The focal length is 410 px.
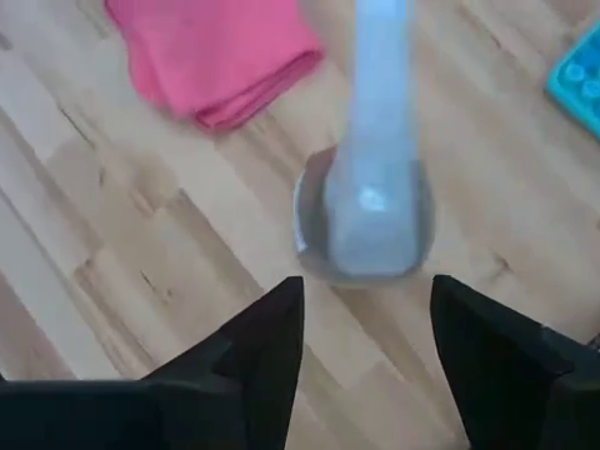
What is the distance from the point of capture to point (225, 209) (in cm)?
36.8

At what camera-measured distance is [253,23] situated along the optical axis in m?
0.36

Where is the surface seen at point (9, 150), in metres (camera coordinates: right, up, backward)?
(-0.271, 0.070, -0.400)

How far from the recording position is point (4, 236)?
391mm

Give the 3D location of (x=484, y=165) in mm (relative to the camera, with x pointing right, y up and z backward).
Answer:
(161, 52, -343)

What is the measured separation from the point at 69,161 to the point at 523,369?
420 millimetres

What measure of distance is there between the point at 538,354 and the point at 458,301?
24mm

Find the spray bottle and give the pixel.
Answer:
(365, 188)

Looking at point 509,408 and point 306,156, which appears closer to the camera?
point 509,408

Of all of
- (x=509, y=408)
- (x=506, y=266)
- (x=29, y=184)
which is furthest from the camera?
(x=29, y=184)

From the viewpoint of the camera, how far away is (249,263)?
1.178 ft

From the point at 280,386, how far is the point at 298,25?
347 mm

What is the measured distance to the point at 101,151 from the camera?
389mm

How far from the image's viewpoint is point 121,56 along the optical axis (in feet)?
1.31

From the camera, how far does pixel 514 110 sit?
13.56 inches

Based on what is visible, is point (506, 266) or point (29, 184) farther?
point (29, 184)

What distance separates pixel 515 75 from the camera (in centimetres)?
34.8

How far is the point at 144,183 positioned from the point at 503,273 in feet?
1.07
